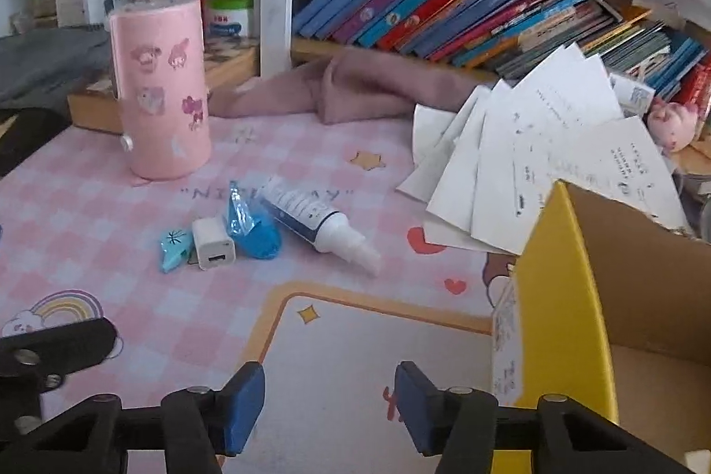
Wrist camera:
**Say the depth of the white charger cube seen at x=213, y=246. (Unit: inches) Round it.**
12 in

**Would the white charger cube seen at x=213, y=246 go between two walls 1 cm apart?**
no

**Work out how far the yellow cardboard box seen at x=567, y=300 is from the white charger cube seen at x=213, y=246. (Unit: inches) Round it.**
9 in

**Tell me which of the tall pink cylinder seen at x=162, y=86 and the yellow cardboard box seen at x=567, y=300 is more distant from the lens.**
the tall pink cylinder

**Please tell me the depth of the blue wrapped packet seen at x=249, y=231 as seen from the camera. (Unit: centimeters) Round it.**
30 cm

